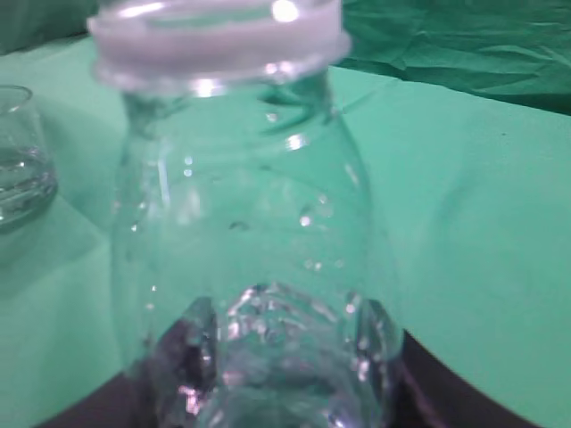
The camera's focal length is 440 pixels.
Q: What's the depth of the point at (542, 292) in this frame? Answer in cm. Round it.
A: 22 cm
Q: How far is the point at (119, 331) located from the point at (93, 271)? Answer in cm. Round it.
A: 5 cm
Q: How far is the point at (115, 201) from where the picture was taken? Answer in cm. Round it.
A: 33 cm
Q: Checking: how far is the point at (522, 13) from the point at (4, 192)? Answer in cm. Round it.
A: 47 cm
Q: Depth estimate for the point at (522, 13), please. Answer in cm. Round it.
A: 41 cm
Q: How far does the camera sit from the point at (119, 331)? Answer in cm. Round it.
A: 23 cm
